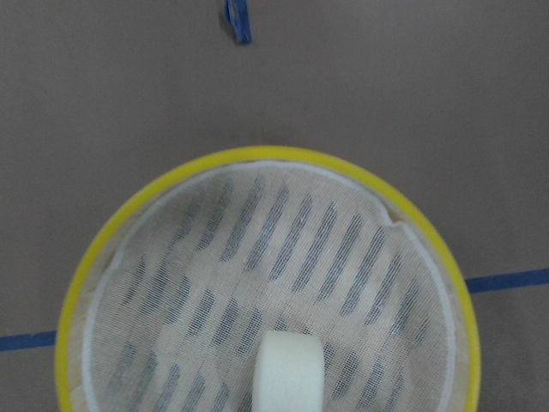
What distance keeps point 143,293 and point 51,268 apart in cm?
8.2

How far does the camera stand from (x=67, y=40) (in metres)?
0.276

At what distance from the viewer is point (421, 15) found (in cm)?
26.8

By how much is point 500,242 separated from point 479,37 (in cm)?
13.8

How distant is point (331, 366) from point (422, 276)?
3.02 inches

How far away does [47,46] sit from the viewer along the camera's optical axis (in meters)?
0.276

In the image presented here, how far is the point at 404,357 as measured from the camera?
0.782 feet

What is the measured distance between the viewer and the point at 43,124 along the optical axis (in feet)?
0.902

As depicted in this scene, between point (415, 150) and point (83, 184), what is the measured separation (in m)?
0.227

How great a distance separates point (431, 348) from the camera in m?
0.231

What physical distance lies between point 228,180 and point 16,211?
0.512ft

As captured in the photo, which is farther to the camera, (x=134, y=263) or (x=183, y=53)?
(x=183, y=53)

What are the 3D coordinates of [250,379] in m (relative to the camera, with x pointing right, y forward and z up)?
(-0.014, 0.241, -0.104)

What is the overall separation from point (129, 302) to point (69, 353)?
1.55 inches

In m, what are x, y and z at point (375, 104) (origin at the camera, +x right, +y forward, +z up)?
(0.068, 0.268, 0.070)

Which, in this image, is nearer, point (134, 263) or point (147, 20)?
point (134, 263)

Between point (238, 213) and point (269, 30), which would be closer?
point (238, 213)

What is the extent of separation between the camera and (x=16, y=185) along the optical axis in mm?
274

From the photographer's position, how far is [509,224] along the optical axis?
264mm

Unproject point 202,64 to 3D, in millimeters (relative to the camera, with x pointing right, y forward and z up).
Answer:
(-50, 274, 98)

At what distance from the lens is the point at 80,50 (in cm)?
27.6
